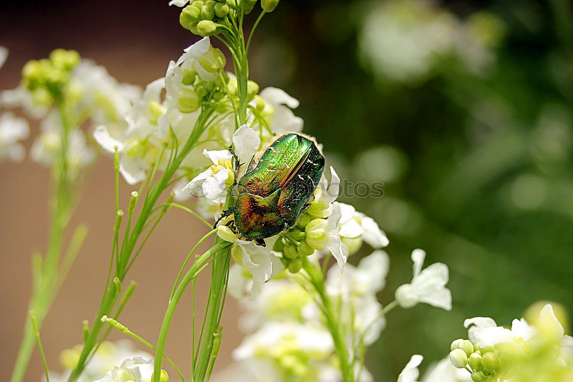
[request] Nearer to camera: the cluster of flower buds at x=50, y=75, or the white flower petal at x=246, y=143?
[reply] the white flower petal
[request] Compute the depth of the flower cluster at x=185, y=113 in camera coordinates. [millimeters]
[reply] 115 millimeters
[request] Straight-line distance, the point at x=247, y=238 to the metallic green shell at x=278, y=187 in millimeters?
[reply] 8 millimeters
